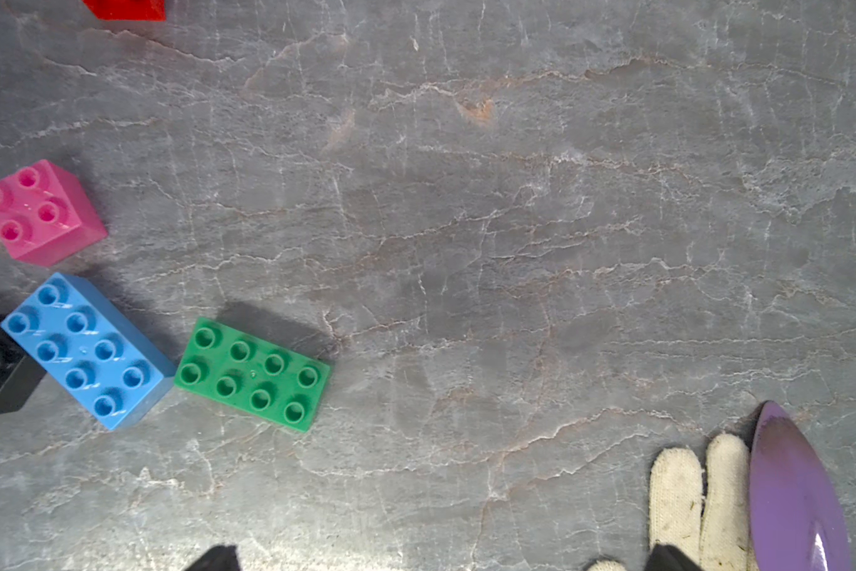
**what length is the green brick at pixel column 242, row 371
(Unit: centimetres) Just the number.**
6.4

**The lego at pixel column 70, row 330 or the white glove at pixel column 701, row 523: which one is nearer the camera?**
lego

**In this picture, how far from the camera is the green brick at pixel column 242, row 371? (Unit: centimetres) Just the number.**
19.6

